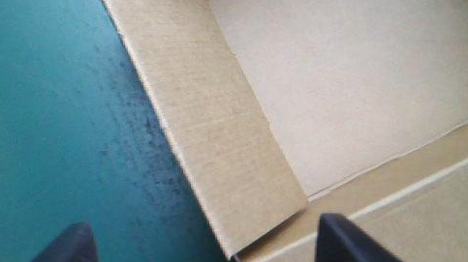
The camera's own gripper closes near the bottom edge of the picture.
[INFO] fingertip-to-box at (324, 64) distance: 279 mm
